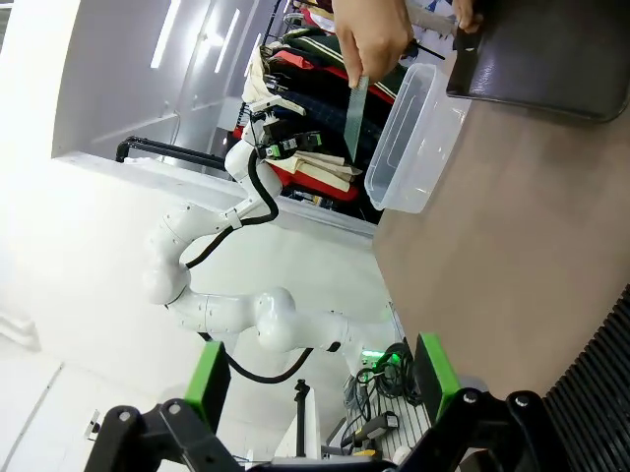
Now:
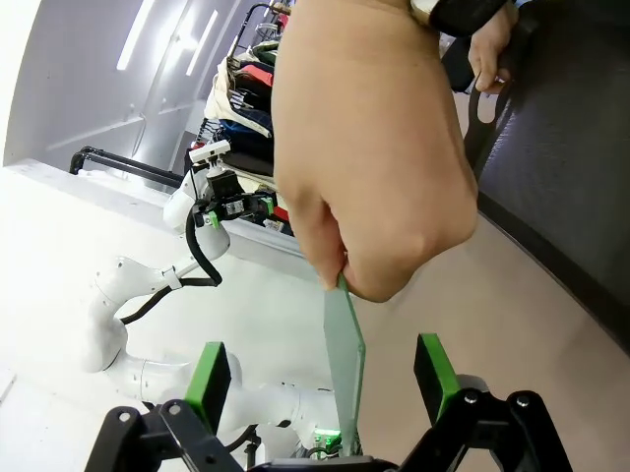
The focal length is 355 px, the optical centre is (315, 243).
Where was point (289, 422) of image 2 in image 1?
[339, 344]
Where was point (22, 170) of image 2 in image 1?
[70, 160]
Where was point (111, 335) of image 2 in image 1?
[179, 272]
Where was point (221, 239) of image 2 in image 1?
[276, 181]
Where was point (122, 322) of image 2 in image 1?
[186, 265]
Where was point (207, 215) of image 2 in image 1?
[269, 148]
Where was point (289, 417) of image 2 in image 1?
[339, 339]
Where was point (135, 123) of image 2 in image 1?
[170, 119]
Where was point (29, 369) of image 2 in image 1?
[76, 354]
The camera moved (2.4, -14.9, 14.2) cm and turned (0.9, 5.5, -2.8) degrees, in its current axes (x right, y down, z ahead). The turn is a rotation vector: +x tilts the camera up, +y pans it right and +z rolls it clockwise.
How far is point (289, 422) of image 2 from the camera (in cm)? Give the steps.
In image 1: (339, 344)
Lens distortion: too large to triangulate
Depth: about 81.8 cm
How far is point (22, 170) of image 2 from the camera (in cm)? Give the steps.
In image 1: (70, 160)
Lens distortion: too large to triangulate
Depth: about 152.9 cm
